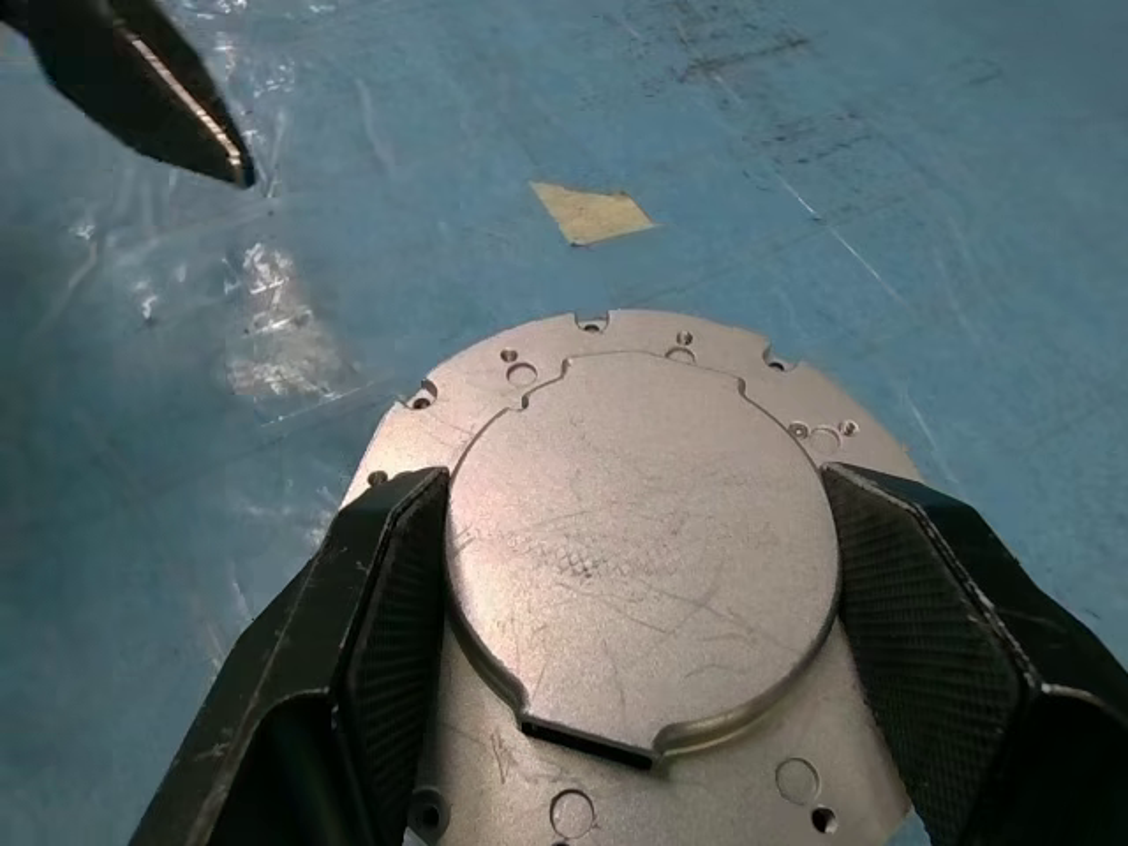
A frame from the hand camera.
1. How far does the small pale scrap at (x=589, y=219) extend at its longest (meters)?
About 0.030 metres.
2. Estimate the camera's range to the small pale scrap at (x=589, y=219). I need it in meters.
About 0.194 metres.
